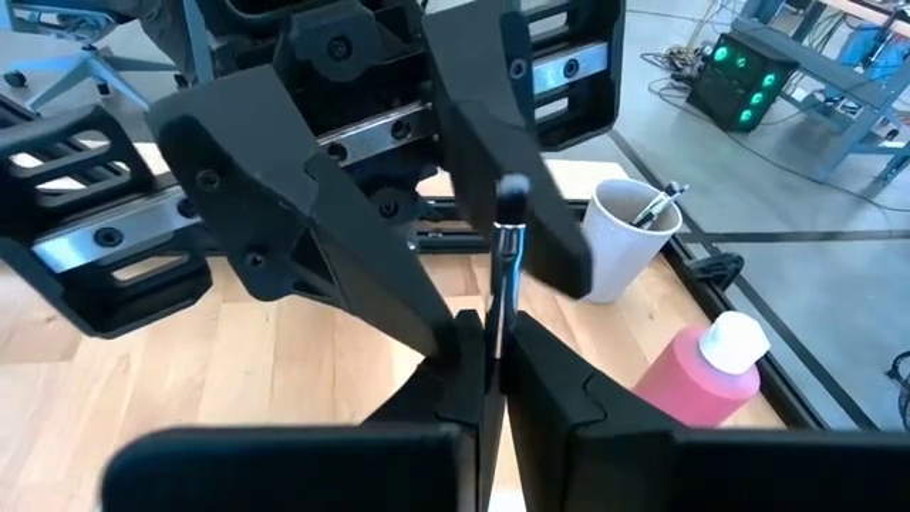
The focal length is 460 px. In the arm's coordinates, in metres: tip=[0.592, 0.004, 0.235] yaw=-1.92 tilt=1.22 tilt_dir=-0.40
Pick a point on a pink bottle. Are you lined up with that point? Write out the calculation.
Pink bottle: at (700, 381)
Where the gripper would land if it went straight down: (497, 331)
Gap right in the picture: about 0.142 m
Gap up in the picture: about 0.074 m, after correcting for the viewing angle (in raw pixels, the point is below the landing spot)
Picture right, in the arm's axes = (cos(yaw), sin(yaw)) = (cos(-1.92), sin(-1.92)) = (-0.342, -0.940)
Picture up, in the arm's axes = (-sin(yaw), cos(yaw)) = (0.940, -0.342)
Move = gap right * picture right + gap up * picture up = 0.142 * (-0.342, -0.940) + 0.074 * (0.940, -0.342) = (0.021, -0.159) m
New position = tip + move = (0.592, 0.004) + (0.021, -0.159) = (0.613, -0.155) m
Length of the move = sqrt(0.021^2 + (-0.159)^2) = 0.160 m
Lined up (within 0.02 m)? 0.160 >= 0.02, so no
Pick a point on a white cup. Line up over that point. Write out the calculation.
White cup: at (627, 246)
Where the gripper would land if it went straight down: (497, 331)
Gap right in the picture: about 0.170 m
Gap up in the picture: about 0.247 m
Picture right, in the arm's axes = (cos(yaw), sin(yaw)) = (cos(-1.92), sin(-1.92)) = (-0.342, -0.940)
Picture up, in the arm's axes = (-sin(yaw), cos(yaw)) = (0.940, -0.342)
Move = gap right * picture right + gap up * picture up = 0.170 * (-0.342, -0.940) + 0.247 * (0.940, -0.342) = (0.174, -0.244) m
New position = tip + move = (0.592, 0.004) + (0.174, -0.244) = (0.766, -0.240) m
Length of the move = sqrt(0.174^2 + (-0.244)^2) = 0.300 m
Lined up already (within 0.02 m)? 0.300 >= 0.02, so no
